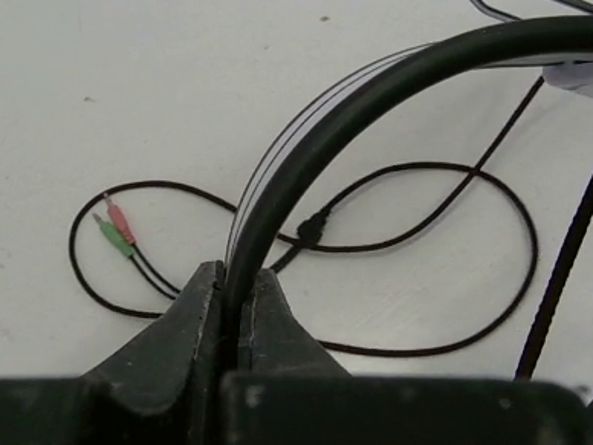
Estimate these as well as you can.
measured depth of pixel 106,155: 456 millimeters
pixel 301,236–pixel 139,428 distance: 368 millimeters
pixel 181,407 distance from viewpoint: 69 millimeters
